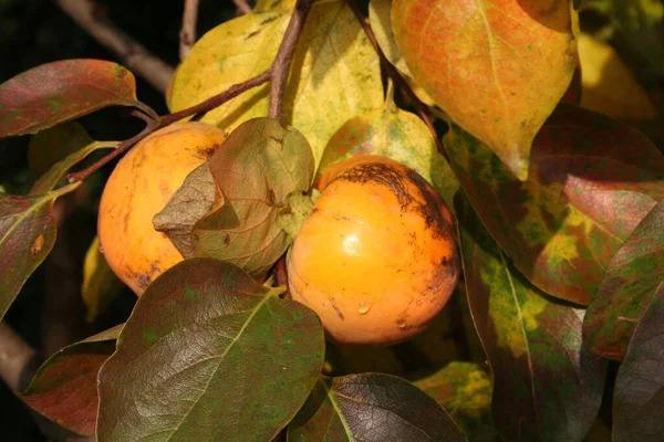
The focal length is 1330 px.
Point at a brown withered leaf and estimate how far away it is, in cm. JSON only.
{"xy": [188, 208], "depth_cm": 47.7}
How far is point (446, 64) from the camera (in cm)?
46.2
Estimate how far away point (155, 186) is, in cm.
51.0
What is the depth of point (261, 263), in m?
0.519
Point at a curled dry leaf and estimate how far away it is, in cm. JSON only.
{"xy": [253, 195], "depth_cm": 49.8}
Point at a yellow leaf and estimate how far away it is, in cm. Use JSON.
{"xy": [611, 83], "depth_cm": 65.3}
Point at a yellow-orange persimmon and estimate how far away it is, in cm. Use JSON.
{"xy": [374, 253], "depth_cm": 49.1}
